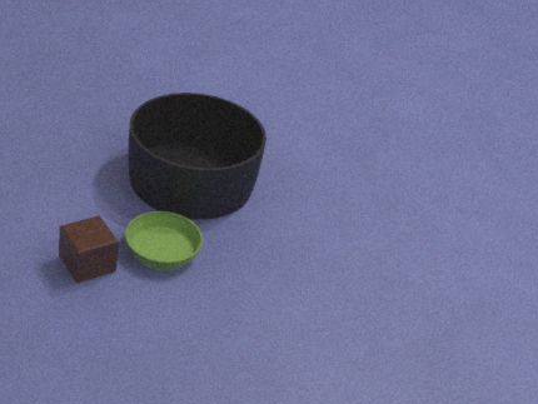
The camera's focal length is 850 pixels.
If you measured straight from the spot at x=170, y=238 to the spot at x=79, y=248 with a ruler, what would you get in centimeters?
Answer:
8.3 centimetres
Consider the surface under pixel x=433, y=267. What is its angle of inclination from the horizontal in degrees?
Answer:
0°
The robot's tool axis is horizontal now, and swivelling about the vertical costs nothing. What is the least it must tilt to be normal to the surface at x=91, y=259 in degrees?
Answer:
0°
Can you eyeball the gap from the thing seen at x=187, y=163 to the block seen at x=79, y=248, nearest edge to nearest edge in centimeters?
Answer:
5.8 centimetres
